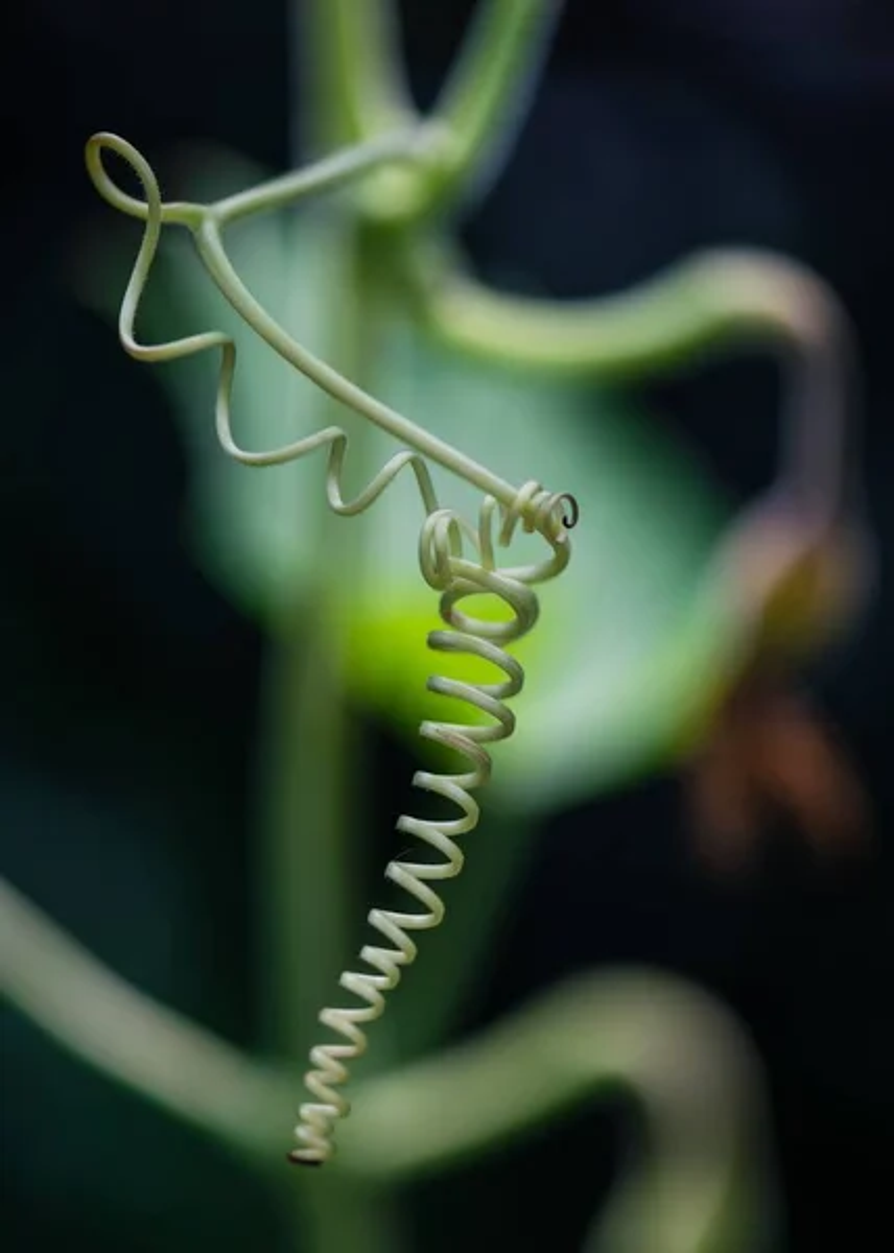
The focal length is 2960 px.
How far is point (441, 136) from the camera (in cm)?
29.2
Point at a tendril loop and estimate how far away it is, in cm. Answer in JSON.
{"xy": [437, 569], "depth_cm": 21.2}
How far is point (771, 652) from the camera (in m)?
0.314
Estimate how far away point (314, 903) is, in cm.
30.8
